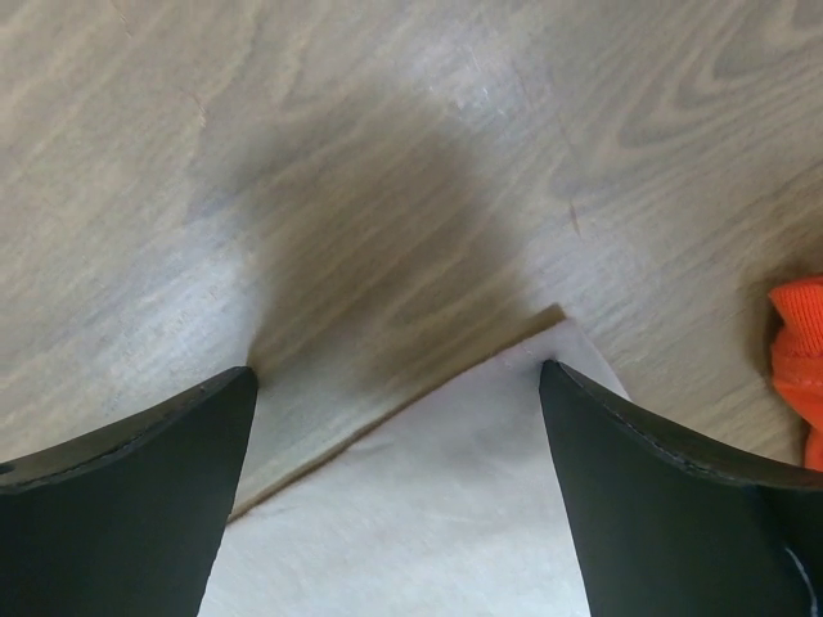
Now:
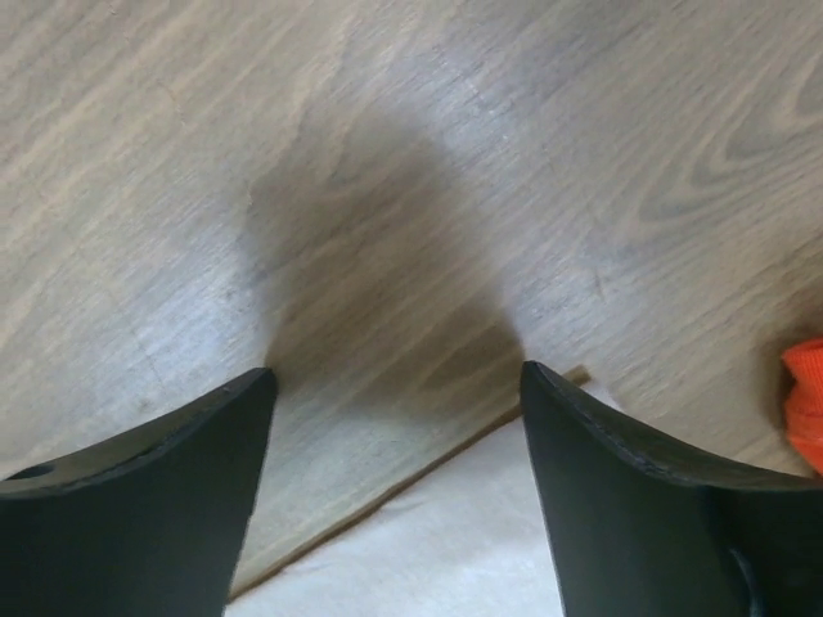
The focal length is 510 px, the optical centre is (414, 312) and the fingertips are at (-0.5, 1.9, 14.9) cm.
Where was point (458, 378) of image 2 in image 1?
[425, 315]
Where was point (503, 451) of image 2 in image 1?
[475, 395]
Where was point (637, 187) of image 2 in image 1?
[616, 108]
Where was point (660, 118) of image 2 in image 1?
[642, 33]
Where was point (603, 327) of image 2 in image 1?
[579, 262]
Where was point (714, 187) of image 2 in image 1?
[700, 109]
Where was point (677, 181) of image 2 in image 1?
[659, 103]
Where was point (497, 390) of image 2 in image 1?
[466, 328]
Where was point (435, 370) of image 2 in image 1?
[401, 307]
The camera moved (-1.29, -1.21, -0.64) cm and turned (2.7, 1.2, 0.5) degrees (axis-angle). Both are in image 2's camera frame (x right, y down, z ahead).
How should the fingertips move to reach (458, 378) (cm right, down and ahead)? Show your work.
Match in image 1: (425, 315)
Lens distortion: small
With the camera's turn undone = (425, 315) rotated by (-2.7, -1.2, -0.5) degrees = (414, 339)
Shift in x = 414 - 458 = -44 px
Pixels from centre = 414 - 414 = 0 px
Depth = (focal length × move right - pixels from centre × move ahead) / shift = (510 × (-1.29) - 0 × (-0.64)) / (-44) = (-657.9 - 0) / (-44) = -657.9 / (-44) = 15.0 cm
Right of the camera = (x - centre x) × depth / focal length = (458 - 414) × 15.0 / 510 = 1.3 cm
Down from the camera = (y - centre y) × depth / focal length = (378 - 312) × 15.0 / 510 = 1.9 cm
From the fingertips = (right, down, depth) - fingertips = (1.3, 1.9, 15.0) - (-0.5, 1.9, 14.9) = (1.8, 0.0, 0.1) cm
Between the fingers? yes
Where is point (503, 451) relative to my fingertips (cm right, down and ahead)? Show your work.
Match in image 1: (475, 395)
Lens distortion: small
With the camera's turn undone = (475, 395) rotated by (-2.7, -1.2, -0.5) degrees = (466, 419)
Shift in x = 466 - 503 = -37 px
Pixels from centre = 466 - 414 = 52 px
Depth = (focal length × move right - pixels from centre × move ahead) / shift = (510 × (-1.29) - 52 × (-0.64)) / (-37) = (-657.9 - (-33.28)) / (-37) = -624.62 / (-37) = 16.9 cm
Right of the camera = (x - centre x) × depth / focal length = (503 - 414) × 16.9 / 510 = 2.9 cm
Down from the camera = (y - centre y) × depth / focal length = (451 - 312) × 16.9 / 510 = 4.6 cm
From the fingertips = (right, down, depth) - fingertips = (2.9, 4.6, 16.9) - (-0.5, 1.9, 14.9) = (3.4, 2.7, 2.0) cm
Between the fingers? no
